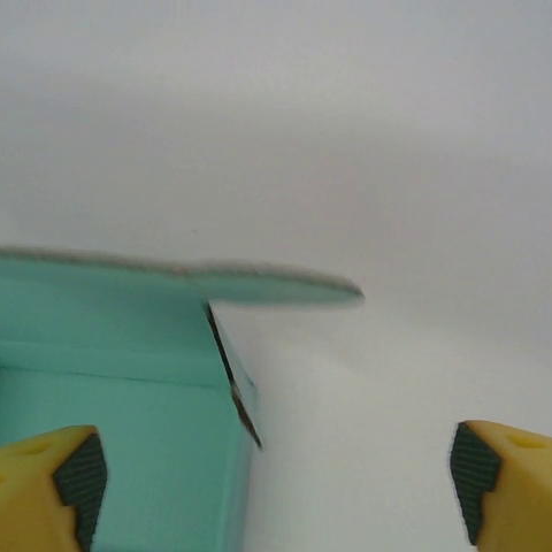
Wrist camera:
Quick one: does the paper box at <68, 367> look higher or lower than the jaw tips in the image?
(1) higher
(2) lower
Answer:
(1) higher
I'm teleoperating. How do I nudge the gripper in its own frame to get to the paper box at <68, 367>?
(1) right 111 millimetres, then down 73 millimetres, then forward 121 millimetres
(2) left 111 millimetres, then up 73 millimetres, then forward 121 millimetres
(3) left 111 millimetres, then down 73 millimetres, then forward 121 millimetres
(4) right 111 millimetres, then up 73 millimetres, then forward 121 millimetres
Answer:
(3) left 111 millimetres, then down 73 millimetres, then forward 121 millimetres
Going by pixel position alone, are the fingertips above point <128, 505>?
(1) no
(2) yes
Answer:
(2) yes
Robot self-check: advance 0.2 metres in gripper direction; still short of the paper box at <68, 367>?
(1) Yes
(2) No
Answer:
(2) No
